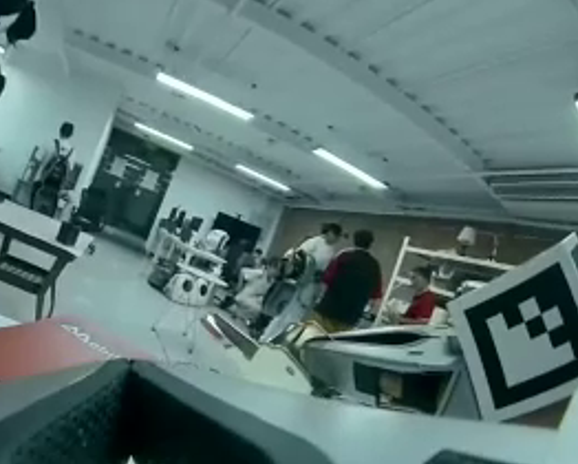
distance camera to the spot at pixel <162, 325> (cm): 311
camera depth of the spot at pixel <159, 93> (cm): 407
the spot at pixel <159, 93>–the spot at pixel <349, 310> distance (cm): 351
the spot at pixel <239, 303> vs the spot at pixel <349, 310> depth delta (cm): 150
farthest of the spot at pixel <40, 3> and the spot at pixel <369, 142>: spot at pixel <369, 142>
